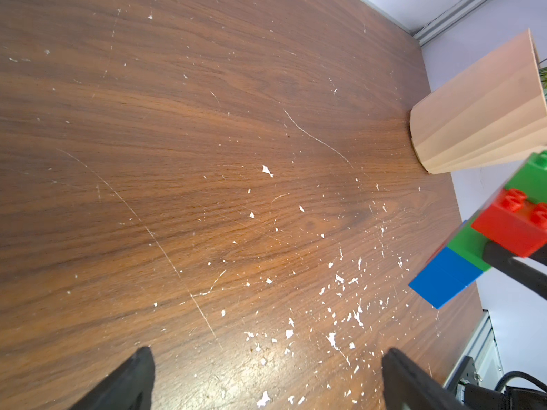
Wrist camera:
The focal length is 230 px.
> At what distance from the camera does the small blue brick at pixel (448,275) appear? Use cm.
21.0 cm
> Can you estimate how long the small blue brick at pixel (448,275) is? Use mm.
55 mm
